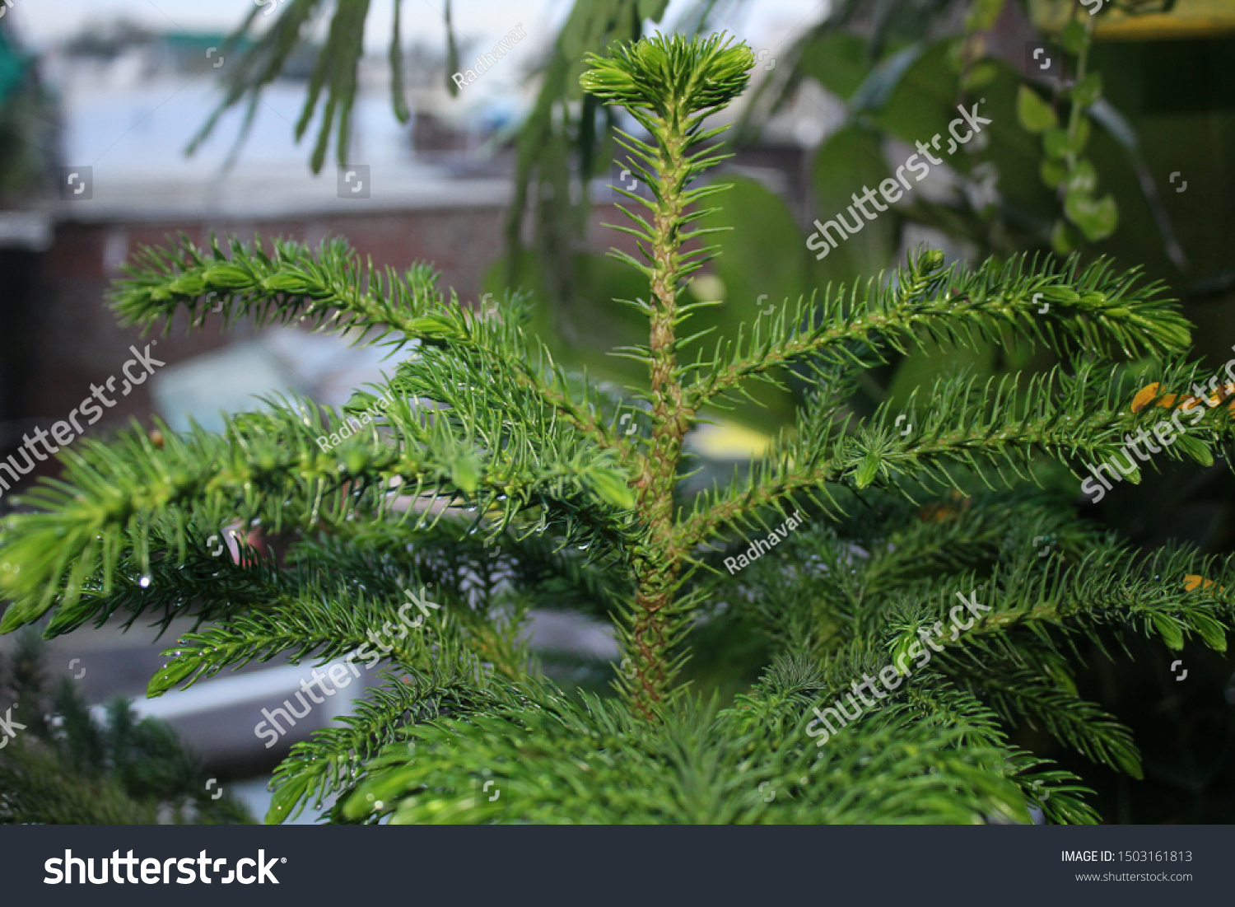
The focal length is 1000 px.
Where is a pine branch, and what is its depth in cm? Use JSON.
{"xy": [957, 318], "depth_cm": 35.5}
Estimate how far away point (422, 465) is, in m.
0.282
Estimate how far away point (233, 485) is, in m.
0.266
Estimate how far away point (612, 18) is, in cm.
48.7
